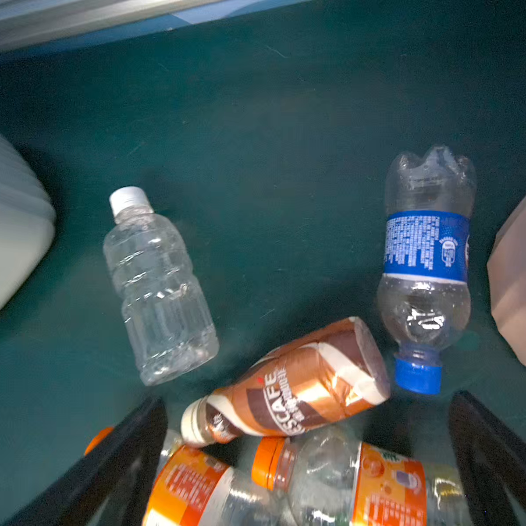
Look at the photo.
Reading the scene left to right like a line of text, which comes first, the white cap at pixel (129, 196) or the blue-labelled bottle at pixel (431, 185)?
the white cap
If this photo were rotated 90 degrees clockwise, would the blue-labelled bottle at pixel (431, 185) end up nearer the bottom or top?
bottom
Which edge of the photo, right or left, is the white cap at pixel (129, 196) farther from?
right
